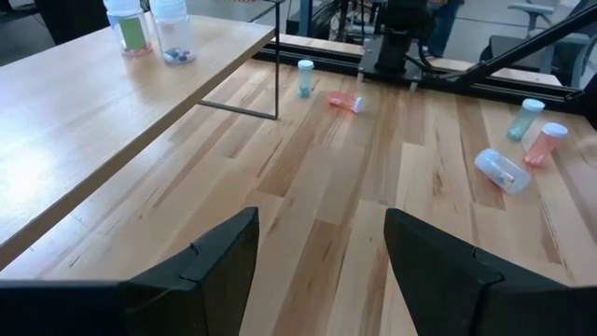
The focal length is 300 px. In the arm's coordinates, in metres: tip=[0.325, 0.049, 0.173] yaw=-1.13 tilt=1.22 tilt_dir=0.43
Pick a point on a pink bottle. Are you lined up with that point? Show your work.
Pink bottle: at (554, 131)
Where the gripper would land if lowered straight down: below the picture
Offset right in the picture ≈ 0.329 m
Offset up in the picture ≈ 0.265 m
Picture right, in the arm's axes = (cos(yaw), sin(yaw)) = (cos(-1.13), sin(-1.13)) = (0.427, -0.904)
Picture up, in the arm's axes = (-sin(yaw), cos(yaw)) = (0.904, 0.427)
Move = offset right · picture right + offset up · picture up = 0.329 · (0.427, -0.904) + 0.265 · (0.904, 0.427) = (0.380, -0.184) m
New position = tip + move = (0.325, 0.049) + (0.380, -0.184) = (0.705, -0.135) m
Distance to move = √(0.380² + (-0.184)²) = 0.422 m
Lined up (within 0.02 m)? 0.422 ≥ 0.02, so no
